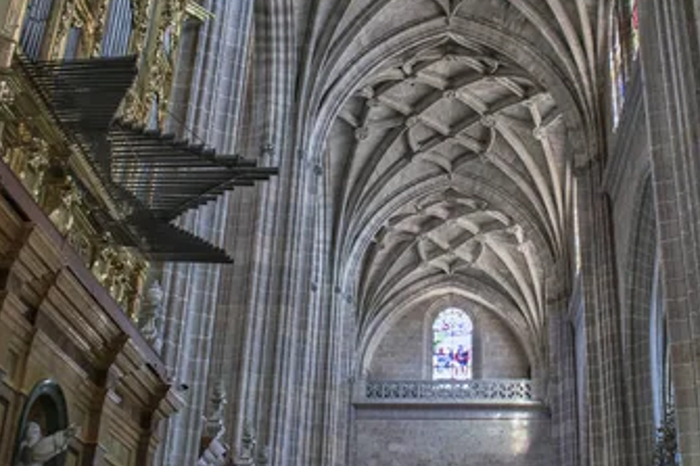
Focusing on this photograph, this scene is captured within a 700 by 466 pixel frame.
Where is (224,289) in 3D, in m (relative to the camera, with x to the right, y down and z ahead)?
(-1.96, 0.88, 16.42)

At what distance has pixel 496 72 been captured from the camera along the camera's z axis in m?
21.9

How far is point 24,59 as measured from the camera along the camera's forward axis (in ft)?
18.0

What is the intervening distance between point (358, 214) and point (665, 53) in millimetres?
13758

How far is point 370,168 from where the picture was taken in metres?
24.4

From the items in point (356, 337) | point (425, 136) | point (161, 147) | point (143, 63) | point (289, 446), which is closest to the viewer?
point (161, 147)

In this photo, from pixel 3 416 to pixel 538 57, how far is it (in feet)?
51.6

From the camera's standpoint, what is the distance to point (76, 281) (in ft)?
19.2

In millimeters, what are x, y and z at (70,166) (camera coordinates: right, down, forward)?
(-1692, -412, 6354)

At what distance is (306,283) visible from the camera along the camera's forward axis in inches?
775

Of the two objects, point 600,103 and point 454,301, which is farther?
point 454,301

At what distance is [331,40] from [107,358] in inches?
523

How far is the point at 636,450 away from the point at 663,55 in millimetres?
7356

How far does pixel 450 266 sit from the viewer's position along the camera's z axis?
30432 millimetres

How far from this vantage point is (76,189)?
651cm

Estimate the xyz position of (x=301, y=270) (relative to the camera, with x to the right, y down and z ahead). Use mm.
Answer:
(-866, 680, 18905)

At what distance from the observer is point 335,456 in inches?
908

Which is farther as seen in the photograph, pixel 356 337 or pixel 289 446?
pixel 356 337

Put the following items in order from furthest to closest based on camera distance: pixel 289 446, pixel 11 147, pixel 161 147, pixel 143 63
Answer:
pixel 289 446, pixel 143 63, pixel 161 147, pixel 11 147

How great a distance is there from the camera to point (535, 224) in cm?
2488

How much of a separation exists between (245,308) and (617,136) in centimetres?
670

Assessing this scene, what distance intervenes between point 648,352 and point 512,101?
802 cm
